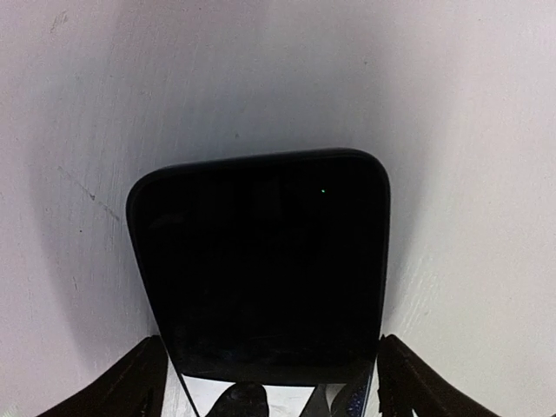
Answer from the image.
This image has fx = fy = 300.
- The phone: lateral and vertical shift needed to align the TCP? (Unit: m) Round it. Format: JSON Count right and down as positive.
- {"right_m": 0.00, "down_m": -0.04}
